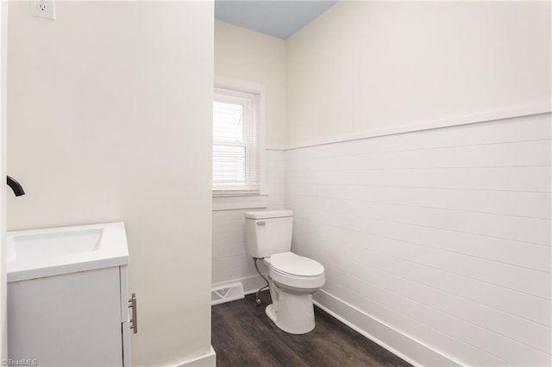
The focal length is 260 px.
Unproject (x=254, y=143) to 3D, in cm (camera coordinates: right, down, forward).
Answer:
(-21, -39, 255)

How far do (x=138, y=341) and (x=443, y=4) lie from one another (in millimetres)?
2382

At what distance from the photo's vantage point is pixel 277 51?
8.61ft

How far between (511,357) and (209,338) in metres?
1.48

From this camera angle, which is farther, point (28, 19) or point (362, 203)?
point (362, 203)

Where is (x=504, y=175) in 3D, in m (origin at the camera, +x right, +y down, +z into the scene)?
(1.06, -0.04, 1.21)

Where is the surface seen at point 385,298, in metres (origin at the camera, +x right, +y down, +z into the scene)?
(0.72, 0.76, 1.72)

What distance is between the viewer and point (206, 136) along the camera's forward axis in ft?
4.76

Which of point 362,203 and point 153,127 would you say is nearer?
point 153,127

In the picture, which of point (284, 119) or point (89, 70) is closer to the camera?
point (89, 70)

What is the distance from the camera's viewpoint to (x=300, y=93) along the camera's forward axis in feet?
8.13

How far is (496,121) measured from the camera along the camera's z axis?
123 centimetres

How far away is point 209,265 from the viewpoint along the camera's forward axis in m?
1.48

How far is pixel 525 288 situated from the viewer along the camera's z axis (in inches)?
45.2

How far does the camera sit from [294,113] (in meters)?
2.55

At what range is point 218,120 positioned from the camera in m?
2.41

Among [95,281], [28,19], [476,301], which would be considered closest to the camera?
[95,281]

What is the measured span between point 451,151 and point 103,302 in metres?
1.64

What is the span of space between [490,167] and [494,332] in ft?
2.58

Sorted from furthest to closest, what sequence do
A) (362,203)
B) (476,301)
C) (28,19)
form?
(362,203)
(476,301)
(28,19)

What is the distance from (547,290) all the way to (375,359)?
954 millimetres

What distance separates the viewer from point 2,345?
0.54 m

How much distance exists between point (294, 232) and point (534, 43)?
2013 millimetres
